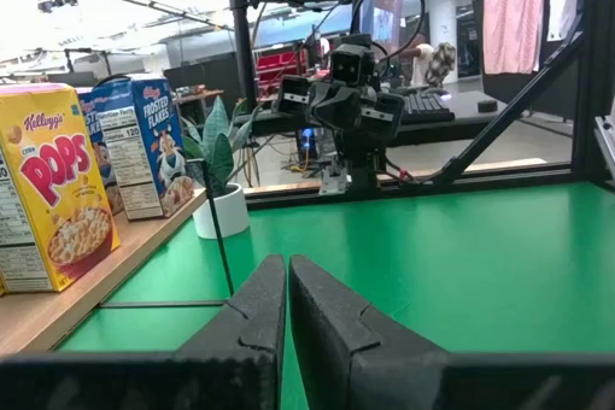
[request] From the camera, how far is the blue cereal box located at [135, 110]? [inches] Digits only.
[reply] 12.6
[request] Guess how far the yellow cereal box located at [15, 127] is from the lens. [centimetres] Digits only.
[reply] 21.9
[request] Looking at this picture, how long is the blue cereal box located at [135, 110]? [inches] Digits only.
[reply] 4.8
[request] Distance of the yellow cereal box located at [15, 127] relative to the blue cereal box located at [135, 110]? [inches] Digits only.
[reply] 4.4
